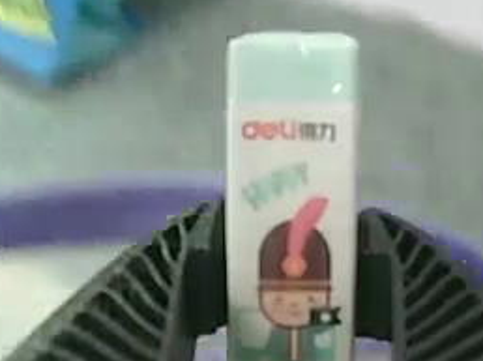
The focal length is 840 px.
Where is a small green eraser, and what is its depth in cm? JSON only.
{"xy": [291, 81], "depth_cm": 11.0}
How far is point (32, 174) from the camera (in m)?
0.469
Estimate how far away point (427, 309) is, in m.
0.105
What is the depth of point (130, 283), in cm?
10.6
